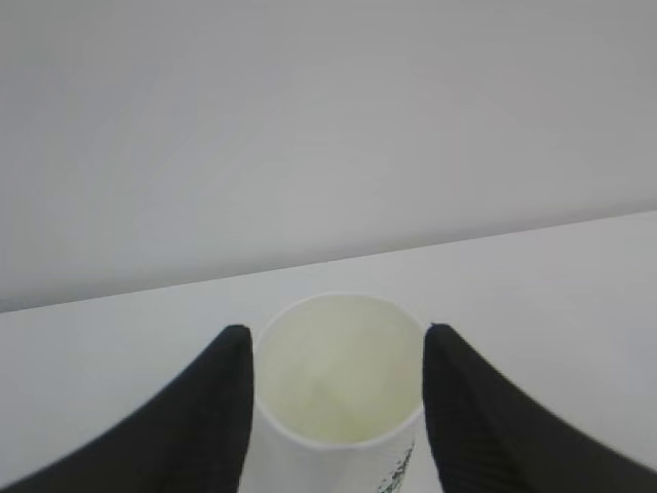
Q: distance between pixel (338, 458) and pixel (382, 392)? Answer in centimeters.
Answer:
7.7 cm
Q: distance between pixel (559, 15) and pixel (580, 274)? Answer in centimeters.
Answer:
21.5 cm
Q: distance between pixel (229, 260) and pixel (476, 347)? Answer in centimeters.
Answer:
23.5 cm
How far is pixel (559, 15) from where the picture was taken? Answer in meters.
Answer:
0.398 m
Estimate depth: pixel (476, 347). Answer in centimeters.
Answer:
37.5 cm
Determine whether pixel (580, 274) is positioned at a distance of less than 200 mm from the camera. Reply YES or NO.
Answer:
NO
